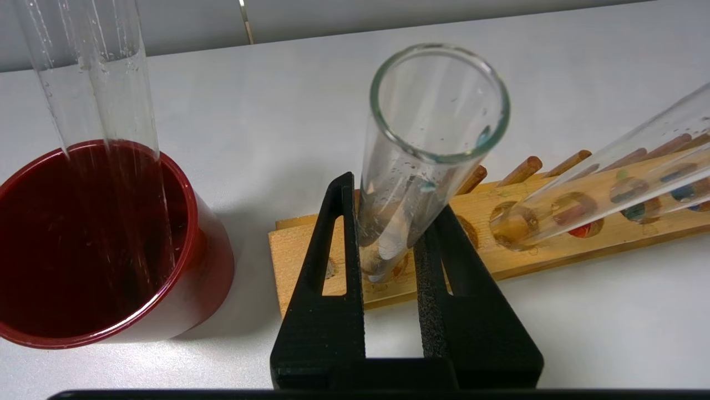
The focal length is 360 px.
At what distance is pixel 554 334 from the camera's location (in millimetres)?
219

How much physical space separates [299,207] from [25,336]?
145 millimetres

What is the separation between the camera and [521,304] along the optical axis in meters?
0.224

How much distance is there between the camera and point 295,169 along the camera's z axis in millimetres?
247

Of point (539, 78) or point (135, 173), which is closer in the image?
point (135, 173)

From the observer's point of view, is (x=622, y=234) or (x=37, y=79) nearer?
(x=622, y=234)

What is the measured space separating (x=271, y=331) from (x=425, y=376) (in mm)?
166

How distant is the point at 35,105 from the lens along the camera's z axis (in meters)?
0.255

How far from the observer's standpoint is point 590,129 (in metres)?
0.274

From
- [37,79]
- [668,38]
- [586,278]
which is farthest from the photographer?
[668,38]

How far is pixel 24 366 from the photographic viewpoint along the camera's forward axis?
19.5 centimetres

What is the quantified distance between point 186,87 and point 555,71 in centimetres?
29.4

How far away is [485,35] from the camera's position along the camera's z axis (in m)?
0.303

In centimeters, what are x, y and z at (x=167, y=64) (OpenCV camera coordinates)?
(-14.1, -10.2, 27.4)

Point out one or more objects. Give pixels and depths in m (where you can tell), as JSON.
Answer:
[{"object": "clear tube", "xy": [94, 83]}, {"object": "dark-red cup", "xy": [89, 250], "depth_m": 0.176}]

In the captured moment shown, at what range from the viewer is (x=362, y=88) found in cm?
27.5

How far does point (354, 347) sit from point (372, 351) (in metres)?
0.150

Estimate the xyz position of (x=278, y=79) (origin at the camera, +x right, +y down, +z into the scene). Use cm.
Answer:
(-5.6, -9.0, 27.4)
